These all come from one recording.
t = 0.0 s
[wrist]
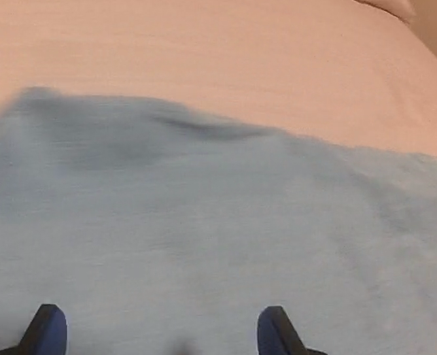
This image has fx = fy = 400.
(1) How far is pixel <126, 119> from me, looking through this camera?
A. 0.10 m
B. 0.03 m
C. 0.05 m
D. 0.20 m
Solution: D
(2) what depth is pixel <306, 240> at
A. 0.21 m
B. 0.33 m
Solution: A
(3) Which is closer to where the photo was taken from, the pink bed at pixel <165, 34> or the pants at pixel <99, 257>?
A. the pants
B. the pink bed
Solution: A
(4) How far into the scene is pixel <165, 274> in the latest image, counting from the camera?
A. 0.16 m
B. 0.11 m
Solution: A
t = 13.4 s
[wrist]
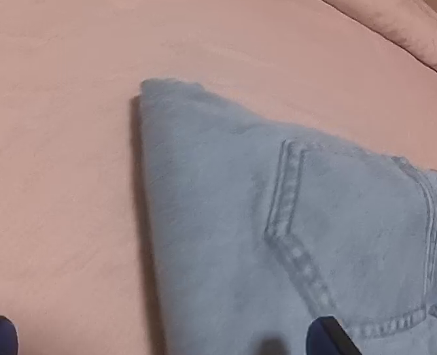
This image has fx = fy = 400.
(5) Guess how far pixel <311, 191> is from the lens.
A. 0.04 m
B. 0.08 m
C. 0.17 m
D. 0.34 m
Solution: C
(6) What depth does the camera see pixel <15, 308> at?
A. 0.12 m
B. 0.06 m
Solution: A
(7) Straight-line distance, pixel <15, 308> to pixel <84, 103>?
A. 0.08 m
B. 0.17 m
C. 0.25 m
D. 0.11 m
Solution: D
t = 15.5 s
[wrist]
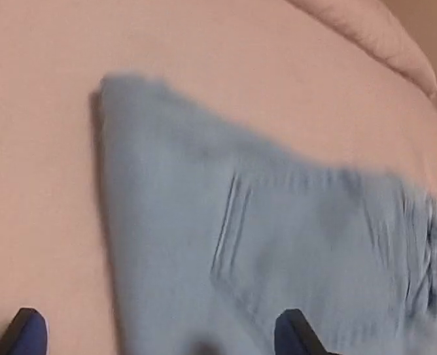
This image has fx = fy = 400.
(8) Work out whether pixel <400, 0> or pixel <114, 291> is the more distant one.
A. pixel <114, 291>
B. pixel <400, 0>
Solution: B
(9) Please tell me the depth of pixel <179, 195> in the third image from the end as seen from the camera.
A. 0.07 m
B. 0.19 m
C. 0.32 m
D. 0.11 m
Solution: B
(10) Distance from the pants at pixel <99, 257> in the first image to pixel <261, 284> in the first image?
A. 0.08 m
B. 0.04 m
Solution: A
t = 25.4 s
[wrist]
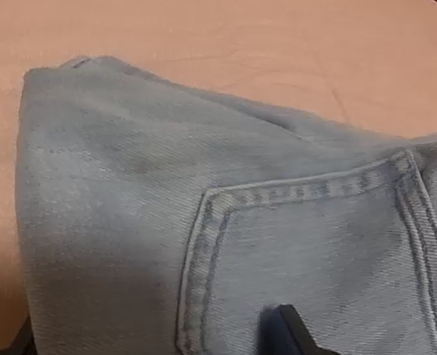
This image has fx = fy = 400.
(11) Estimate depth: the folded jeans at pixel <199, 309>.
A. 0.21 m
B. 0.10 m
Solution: B
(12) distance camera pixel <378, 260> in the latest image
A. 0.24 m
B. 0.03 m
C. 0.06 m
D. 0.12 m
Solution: D
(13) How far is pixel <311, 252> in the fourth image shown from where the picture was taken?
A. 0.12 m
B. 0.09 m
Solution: A
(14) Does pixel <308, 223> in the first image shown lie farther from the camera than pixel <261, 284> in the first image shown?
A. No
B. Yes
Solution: B
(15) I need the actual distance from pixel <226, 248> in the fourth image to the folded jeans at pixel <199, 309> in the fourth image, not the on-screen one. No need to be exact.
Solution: 0.02 m
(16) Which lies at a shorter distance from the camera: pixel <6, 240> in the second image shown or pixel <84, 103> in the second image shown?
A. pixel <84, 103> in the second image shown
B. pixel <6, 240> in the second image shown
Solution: B
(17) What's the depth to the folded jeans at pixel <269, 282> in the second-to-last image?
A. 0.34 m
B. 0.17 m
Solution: B
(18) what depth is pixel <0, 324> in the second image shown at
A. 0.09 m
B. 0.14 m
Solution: A
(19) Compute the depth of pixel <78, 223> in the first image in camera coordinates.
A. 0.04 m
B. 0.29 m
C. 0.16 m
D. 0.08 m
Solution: C
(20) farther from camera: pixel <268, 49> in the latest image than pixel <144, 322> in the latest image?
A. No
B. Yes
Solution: B
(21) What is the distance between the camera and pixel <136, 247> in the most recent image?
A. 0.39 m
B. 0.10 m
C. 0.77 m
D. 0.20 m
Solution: B
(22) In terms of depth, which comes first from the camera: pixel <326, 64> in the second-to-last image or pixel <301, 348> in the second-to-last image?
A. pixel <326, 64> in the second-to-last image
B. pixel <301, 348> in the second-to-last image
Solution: B
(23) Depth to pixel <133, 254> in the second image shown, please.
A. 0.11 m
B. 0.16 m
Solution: B
